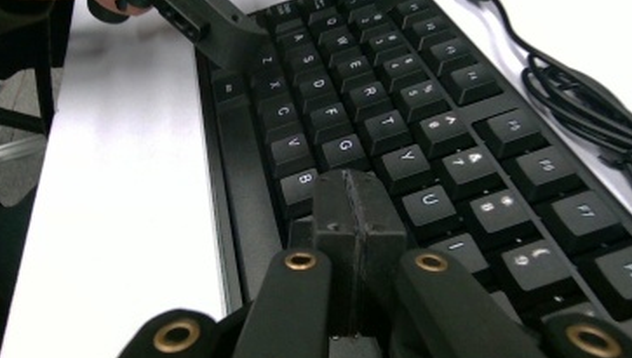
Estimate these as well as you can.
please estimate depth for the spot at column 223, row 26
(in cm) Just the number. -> 16.6
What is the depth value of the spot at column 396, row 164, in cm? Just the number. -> 13.7
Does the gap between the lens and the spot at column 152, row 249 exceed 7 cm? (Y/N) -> Y
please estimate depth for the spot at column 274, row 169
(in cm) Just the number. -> 14.9
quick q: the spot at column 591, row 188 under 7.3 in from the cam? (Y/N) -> Y
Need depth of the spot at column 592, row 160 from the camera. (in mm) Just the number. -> 149
